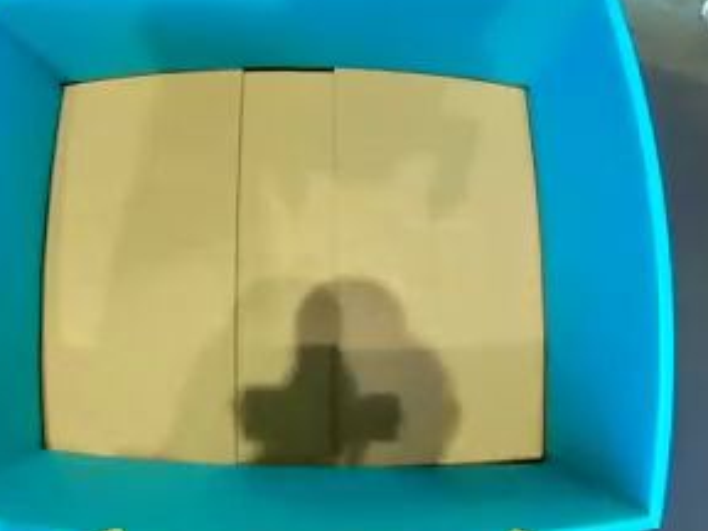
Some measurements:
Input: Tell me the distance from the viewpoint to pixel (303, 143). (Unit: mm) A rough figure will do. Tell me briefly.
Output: Pixel (303, 143) lies at roughly 352 mm from the camera.
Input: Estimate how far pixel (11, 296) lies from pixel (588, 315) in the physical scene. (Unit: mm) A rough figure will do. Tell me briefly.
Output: Straight-line distance, pixel (588, 315) to pixel (11, 296): 359 mm.
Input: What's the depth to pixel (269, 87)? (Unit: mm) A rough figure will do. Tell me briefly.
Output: The distance between the lens and pixel (269, 87) is 357 mm.
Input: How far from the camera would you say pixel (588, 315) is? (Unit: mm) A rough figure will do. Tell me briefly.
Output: Pixel (588, 315) sits 286 mm from the camera.
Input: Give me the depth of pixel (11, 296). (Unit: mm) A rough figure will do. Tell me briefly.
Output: The z-distance from the camera to pixel (11, 296) is 283 mm.
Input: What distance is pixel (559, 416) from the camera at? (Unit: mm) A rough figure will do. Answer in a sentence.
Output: The distance from the camera to pixel (559, 416) comes out to 316 mm.
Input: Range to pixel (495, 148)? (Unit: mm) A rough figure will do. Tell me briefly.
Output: From the lens, pixel (495, 148) is about 363 mm away.
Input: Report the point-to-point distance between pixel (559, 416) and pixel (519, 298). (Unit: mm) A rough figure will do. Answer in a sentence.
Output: Measured in 3D, the distance from pixel (559, 416) to pixel (519, 298) is 85 mm.
